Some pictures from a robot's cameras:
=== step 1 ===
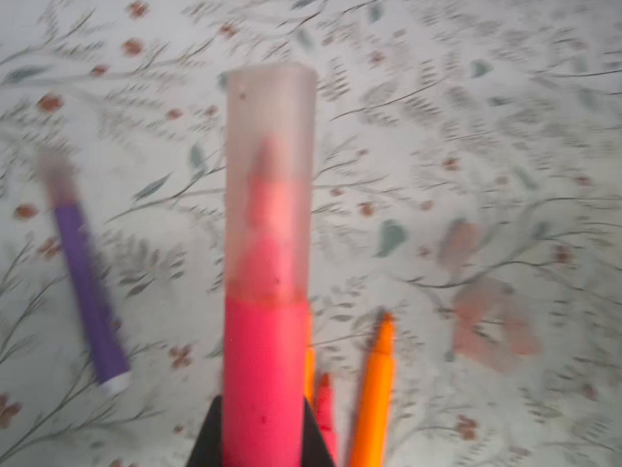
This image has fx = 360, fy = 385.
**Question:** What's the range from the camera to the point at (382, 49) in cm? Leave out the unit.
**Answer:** 33.7

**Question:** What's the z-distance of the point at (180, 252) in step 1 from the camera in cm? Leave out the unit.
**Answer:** 20.4

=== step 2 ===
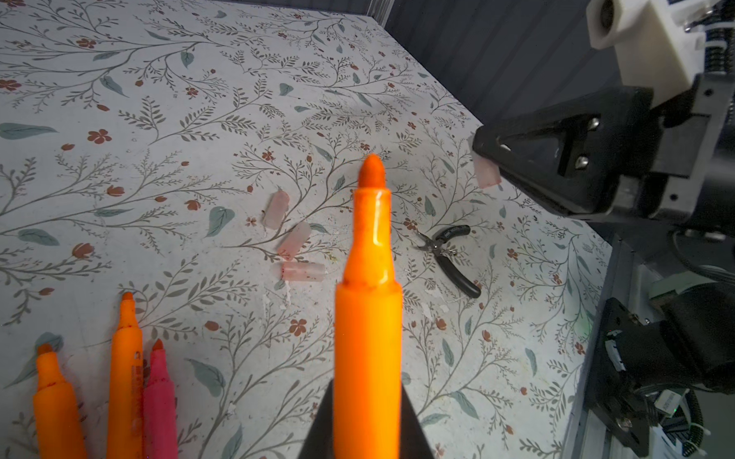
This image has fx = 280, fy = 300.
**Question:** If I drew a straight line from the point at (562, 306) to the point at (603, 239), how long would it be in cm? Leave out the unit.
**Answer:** 28.0

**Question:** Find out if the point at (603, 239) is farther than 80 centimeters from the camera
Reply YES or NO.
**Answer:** NO

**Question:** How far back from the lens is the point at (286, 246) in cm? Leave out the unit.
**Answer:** 25.0

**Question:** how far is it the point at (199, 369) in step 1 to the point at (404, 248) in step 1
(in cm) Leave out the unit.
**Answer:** 15.5

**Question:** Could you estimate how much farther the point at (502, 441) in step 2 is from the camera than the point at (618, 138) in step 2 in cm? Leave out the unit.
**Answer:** 8.5

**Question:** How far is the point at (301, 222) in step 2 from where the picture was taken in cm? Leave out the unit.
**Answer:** 26.4

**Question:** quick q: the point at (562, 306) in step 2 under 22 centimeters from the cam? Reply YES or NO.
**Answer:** NO

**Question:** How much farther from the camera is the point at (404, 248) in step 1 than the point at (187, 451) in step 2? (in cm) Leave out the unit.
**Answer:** 10.5

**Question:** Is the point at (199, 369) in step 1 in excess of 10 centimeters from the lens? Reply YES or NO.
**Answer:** YES

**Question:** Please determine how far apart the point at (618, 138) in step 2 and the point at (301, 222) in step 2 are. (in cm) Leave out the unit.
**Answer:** 23.1

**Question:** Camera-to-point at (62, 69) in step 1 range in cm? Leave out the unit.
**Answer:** 21.7

